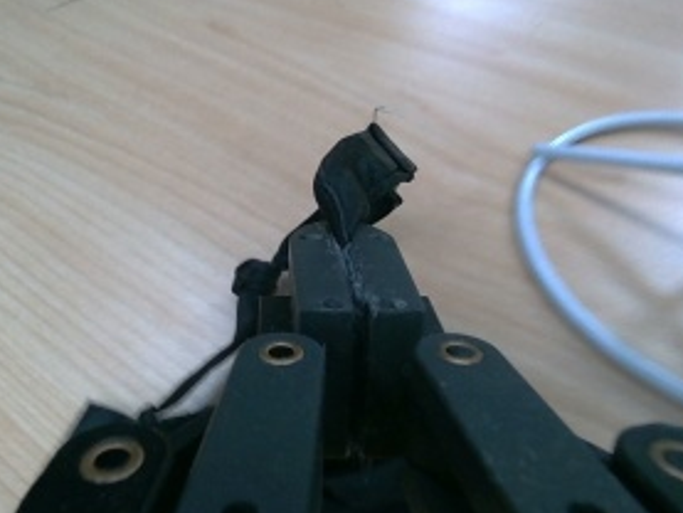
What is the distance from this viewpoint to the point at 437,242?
0.184 metres

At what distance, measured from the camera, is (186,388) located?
147mm

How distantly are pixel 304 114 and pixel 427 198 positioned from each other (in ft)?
0.227

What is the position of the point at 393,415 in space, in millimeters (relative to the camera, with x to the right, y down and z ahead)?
(8, 25, 85)

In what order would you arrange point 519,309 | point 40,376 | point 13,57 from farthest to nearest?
point 13,57, point 519,309, point 40,376

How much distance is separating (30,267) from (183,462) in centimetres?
14.2

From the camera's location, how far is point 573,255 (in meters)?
0.183

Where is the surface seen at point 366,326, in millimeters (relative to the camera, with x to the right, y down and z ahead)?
(4, 11, 84)

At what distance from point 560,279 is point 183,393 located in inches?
4.75

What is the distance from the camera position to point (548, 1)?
0.976ft

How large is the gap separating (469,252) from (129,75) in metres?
0.180

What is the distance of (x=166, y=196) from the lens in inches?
7.69

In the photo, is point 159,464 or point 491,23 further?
point 491,23

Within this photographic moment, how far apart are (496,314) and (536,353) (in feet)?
0.051

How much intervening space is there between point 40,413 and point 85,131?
0.127 m

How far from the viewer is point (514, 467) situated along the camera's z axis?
5.4 cm

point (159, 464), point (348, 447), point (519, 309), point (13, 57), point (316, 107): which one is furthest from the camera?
point (13, 57)

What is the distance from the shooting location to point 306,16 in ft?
0.936

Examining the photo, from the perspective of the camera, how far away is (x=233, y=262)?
0.176 m

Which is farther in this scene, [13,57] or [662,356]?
[13,57]

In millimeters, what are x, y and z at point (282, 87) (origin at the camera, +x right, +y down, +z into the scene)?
(-27, -77, 241)

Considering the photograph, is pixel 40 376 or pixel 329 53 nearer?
pixel 40 376

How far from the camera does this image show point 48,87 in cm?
24.0
